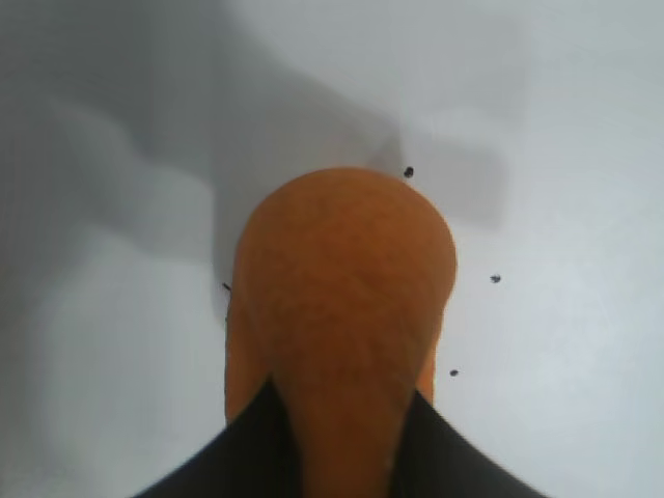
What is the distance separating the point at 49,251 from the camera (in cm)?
27.7

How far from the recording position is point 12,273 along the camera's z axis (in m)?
0.28

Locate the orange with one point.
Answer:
(342, 302)

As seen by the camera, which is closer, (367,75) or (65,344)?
(367,75)

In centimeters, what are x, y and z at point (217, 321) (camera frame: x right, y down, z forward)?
(-6.1, 4.3, 27.4)

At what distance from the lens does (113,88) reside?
25.7cm

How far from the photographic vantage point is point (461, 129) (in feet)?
0.80

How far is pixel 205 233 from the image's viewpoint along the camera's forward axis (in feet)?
0.87

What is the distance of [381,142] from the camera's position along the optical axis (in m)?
0.25

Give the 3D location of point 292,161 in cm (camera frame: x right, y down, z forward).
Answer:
(-2.1, -3.7, 25.5)

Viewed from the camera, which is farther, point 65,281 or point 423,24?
point 65,281

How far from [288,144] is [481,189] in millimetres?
93

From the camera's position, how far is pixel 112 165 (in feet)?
0.87

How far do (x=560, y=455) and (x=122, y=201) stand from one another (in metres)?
0.25

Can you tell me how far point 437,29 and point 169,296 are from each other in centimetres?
18.3

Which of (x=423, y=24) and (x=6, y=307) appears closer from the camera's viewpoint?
(x=423, y=24)

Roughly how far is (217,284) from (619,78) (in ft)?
0.68

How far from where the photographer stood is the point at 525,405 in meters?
0.26
